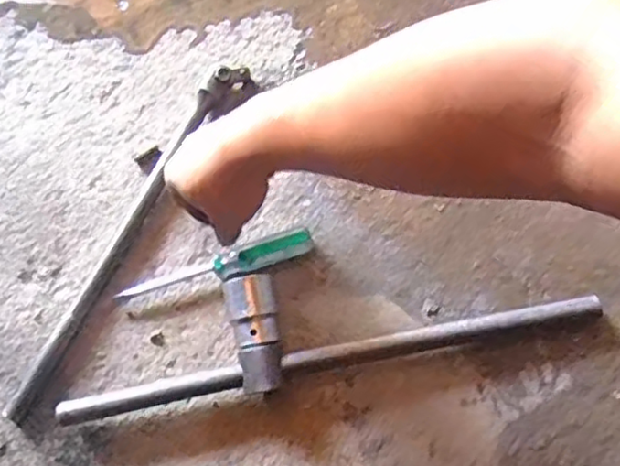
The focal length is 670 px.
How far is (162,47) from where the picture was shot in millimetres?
659

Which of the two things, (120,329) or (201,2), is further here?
(201,2)

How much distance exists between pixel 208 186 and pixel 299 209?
0.17 metres

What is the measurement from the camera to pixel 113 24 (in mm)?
663

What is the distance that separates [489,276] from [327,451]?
0.673 feet

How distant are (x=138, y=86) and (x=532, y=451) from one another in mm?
486

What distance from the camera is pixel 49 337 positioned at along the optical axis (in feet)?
1.93

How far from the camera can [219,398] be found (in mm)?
574

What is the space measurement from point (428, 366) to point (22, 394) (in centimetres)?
34.8

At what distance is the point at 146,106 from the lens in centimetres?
64.5

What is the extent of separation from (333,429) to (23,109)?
1.370 ft

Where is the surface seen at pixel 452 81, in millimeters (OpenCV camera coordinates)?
(58, -61, 272)

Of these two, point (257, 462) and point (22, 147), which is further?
point (22, 147)

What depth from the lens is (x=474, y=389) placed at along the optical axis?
57.0 centimetres

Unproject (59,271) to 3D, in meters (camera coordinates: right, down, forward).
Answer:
(-0.226, 0.035, 0.607)

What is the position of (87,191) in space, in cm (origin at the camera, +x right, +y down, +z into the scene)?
(-20.8, -3.8, 62.7)

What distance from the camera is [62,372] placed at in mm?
582

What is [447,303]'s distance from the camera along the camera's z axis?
58.4cm

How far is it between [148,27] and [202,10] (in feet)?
0.18

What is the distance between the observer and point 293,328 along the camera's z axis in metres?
0.59
